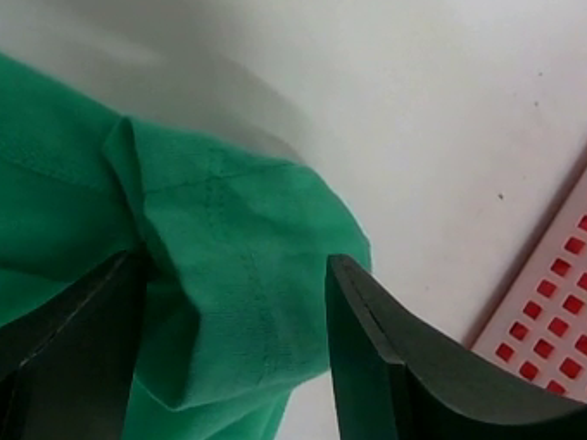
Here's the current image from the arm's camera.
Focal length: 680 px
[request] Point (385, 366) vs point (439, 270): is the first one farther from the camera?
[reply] no
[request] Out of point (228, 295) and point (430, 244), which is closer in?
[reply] point (228, 295)
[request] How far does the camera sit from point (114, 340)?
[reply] about 12.1 cm
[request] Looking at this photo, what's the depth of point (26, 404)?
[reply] about 7.7 cm
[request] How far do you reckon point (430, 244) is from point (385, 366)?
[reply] about 17.9 cm
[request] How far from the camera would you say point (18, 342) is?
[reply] about 9.2 cm
